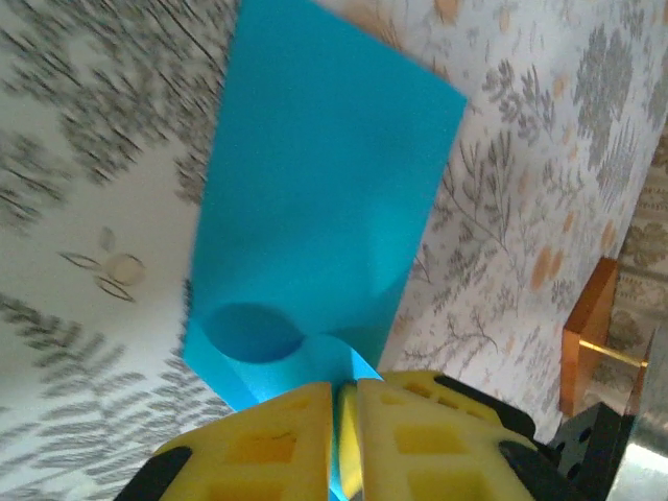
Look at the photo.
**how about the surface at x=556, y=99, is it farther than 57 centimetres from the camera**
No

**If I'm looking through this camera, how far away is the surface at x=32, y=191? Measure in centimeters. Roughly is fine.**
8 centimetres or so.

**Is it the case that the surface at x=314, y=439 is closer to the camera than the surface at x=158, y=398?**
Yes

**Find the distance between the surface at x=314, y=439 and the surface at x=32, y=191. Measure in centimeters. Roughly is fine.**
Around 7 centimetres.

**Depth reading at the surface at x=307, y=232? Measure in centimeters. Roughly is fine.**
The surface at x=307, y=232 sits about 13 centimetres away.

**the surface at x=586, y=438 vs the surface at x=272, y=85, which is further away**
The surface at x=586, y=438 is the farther one.

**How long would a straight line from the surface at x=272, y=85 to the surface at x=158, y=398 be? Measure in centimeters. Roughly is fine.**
Best guess: 9 centimetres.

